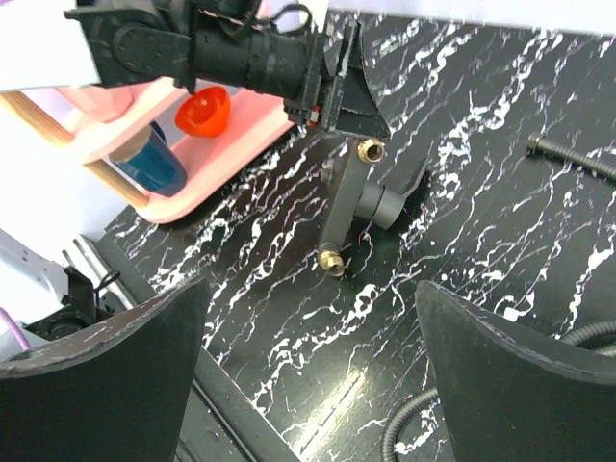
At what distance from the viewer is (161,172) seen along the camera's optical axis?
623 mm

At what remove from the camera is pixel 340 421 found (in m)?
0.402

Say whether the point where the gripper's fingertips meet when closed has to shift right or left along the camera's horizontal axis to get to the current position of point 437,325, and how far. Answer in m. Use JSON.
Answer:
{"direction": "right", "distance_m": 0.043}

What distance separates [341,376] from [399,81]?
0.498m

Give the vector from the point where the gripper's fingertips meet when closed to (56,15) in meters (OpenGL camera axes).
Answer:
(-0.182, 0.177, -0.120)

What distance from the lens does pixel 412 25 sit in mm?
721

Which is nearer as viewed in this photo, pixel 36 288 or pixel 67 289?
pixel 36 288

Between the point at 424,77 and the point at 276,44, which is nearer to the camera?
the point at 276,44

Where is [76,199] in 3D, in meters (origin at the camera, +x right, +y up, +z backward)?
(-0.467, 0.070, -0.741)

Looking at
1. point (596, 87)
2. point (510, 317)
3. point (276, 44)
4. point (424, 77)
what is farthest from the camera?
point (424, 77)

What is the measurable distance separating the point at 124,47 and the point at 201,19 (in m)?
0.067

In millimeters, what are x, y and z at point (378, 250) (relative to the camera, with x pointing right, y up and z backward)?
(87, -20, -493)

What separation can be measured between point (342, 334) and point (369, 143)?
0.733 feet

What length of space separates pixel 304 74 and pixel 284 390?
34.7 centimetres

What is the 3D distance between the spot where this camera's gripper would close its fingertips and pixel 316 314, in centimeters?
33.9

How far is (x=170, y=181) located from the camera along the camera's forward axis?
646 mm

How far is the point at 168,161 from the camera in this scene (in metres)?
0.630

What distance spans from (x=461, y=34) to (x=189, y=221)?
22.89 inches

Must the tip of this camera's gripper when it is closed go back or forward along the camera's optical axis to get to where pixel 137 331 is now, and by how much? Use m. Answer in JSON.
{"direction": "back", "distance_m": 0.053}

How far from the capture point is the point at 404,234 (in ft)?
1.611

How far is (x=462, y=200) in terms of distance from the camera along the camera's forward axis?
19.10 inches

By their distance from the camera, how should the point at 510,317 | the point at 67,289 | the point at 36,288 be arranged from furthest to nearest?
1. the point at 67,289
2. the point at 36,288
3. the point at 510,317

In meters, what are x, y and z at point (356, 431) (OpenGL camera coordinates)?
(0.047, -0.205, -0.391)

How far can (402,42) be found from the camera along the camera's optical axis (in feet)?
2.313

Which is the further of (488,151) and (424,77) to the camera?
(424,77)

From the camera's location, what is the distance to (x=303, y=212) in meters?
0.576

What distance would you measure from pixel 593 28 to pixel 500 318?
0.667 m
